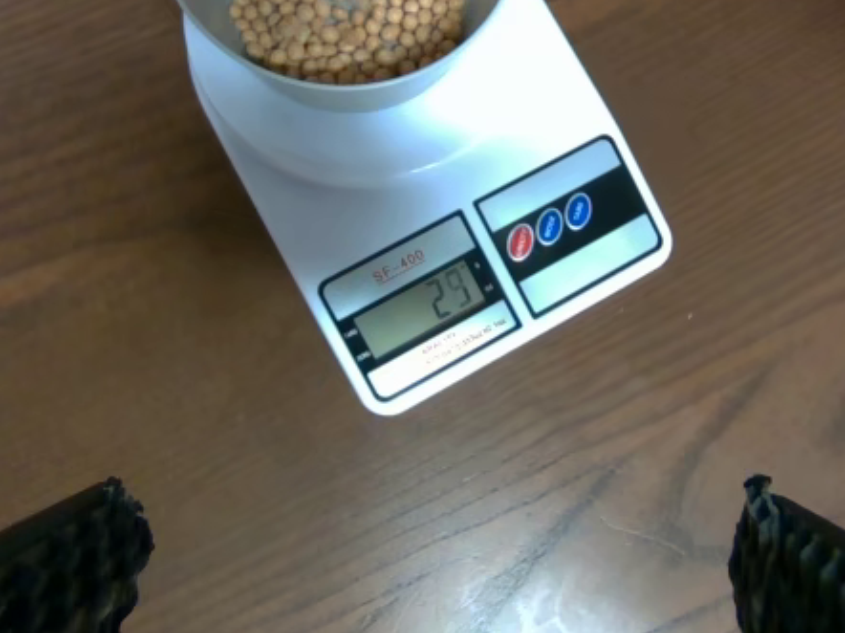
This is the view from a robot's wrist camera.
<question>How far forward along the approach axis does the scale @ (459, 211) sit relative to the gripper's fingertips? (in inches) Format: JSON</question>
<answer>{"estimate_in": 7.1}</answer>
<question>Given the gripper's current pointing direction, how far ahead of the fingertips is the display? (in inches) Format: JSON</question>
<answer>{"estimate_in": 6.4}</answer>
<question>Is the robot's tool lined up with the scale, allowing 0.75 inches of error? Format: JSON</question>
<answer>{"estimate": true}</answer>
